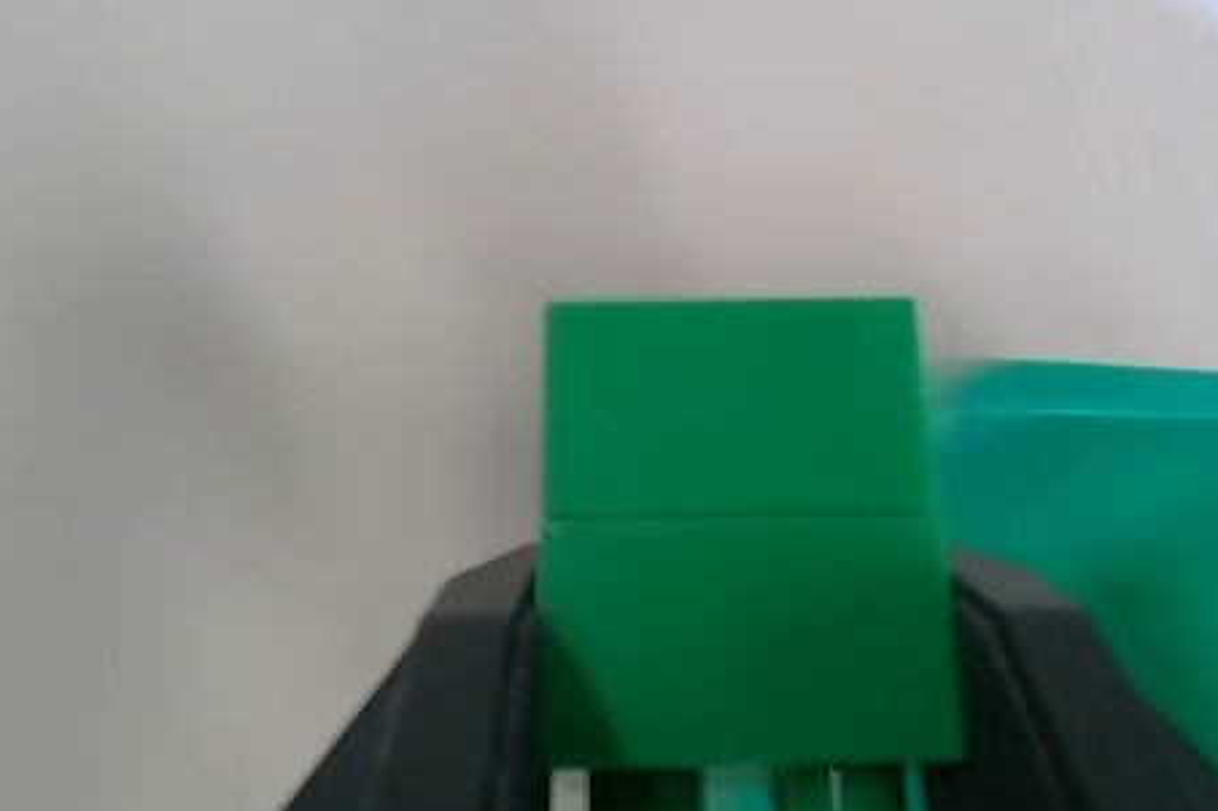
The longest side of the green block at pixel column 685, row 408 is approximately 30 mm.
